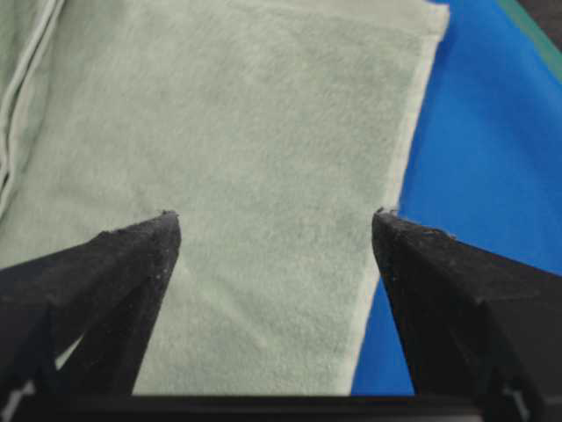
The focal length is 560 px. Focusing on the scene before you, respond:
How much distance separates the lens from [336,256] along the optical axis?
26.9cm

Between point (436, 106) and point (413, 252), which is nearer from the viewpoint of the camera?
point (413, 252)

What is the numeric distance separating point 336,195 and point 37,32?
191 mm

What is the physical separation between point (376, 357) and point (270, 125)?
0.12 metres

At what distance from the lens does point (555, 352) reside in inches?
3.40

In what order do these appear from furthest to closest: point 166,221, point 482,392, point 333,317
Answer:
point 333,317 → point 166,221 → point 482,392

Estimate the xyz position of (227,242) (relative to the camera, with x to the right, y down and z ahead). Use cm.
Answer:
(-2.1, 1.7, 27.4)

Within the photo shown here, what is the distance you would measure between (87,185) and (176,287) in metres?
0.07

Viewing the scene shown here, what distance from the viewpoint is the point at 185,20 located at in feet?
1.00

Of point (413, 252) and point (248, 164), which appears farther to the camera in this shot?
point (248, 164)

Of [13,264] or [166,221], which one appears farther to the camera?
[13,264]

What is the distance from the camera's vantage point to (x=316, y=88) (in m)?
0.29

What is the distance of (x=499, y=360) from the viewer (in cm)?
8.8

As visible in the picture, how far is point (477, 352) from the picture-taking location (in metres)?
0.09

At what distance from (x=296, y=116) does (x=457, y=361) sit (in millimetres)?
182

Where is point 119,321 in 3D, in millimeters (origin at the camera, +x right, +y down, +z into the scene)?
(-37, 28, 136)

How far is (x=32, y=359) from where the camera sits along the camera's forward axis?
89mm

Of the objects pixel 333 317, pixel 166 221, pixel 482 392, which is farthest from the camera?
pixel 333 317

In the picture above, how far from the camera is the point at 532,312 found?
90 mm

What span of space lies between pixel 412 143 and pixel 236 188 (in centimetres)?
9.0

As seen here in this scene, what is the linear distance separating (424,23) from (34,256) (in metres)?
0.23

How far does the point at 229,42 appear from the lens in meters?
0.30

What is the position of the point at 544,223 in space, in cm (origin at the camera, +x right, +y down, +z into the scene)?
(12.7, 0.8, 25.8)
